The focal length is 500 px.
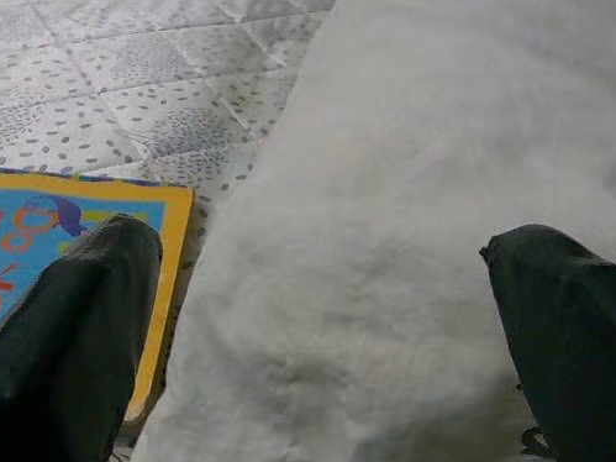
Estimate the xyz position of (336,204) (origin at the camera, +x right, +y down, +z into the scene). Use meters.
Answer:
(0.011, -0.010, 0.196)

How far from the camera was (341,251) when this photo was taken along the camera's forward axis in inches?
7.36

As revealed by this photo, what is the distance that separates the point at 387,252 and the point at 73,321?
131 mm

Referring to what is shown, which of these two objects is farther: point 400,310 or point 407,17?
point 407,17

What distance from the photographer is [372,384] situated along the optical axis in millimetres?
177

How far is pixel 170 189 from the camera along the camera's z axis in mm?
344

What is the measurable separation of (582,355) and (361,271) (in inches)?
4.35

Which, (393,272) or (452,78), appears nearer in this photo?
(393,272)

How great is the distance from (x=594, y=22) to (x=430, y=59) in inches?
3.02

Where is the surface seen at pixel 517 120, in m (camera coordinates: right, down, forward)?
(0.080, -0.042, 0.194)

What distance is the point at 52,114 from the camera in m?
0.399

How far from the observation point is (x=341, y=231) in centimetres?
19.0

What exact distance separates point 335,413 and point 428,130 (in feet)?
0.374

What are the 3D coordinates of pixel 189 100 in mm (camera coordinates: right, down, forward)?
(-106, -116, 442)

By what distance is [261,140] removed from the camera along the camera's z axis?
419 mm

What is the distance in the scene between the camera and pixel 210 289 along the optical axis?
21.5 cm

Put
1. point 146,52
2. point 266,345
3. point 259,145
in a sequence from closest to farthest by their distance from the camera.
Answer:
1. point 266,345
2. point 259,145
3. point 146,52

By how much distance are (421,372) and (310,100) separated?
14.7cm

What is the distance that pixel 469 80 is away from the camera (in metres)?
0.213

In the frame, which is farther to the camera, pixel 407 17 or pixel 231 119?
pixel 231 119

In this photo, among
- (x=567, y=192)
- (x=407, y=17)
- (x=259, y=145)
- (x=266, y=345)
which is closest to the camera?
(x=567, y=192)

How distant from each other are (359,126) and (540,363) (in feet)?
0.483

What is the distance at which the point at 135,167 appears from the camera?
0.368 m
